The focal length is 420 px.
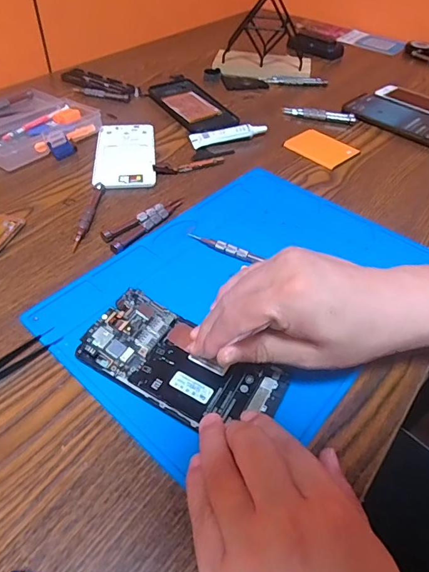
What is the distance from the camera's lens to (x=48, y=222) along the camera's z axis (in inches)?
16.76

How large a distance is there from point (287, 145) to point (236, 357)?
0.373 metres

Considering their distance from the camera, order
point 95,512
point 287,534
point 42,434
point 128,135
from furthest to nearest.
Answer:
point 128,135 > point 42,434 > point 95,512 > point 287,534

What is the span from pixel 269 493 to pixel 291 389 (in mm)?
102

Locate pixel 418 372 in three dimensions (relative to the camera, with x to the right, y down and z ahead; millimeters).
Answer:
(154, 65, 322)

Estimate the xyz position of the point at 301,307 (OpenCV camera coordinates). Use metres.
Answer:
(0.051, 0.012, 0.248)

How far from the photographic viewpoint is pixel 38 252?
0.395 metres

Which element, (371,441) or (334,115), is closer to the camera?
(371,441)

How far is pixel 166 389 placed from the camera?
29.9 cm

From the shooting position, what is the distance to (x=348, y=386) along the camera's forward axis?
12.27 inches

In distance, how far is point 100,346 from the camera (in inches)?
12.09

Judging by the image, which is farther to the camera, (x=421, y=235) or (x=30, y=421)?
(x=421, y=235)

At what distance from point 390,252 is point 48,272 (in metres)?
0.328

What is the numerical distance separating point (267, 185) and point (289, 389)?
262 millimetres

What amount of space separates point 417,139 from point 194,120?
310mm

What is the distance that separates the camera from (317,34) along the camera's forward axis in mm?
899

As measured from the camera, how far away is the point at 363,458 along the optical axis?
279 millimetres

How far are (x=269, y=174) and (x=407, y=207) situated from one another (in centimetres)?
16.0

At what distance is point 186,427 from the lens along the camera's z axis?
28.3 cm

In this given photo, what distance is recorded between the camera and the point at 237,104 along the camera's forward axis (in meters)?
0.637

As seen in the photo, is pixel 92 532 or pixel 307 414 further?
pixel 307 414

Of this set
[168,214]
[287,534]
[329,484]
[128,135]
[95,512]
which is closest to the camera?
[287,534]

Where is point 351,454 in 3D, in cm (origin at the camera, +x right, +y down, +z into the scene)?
(8.9, 10.9, 27.9)
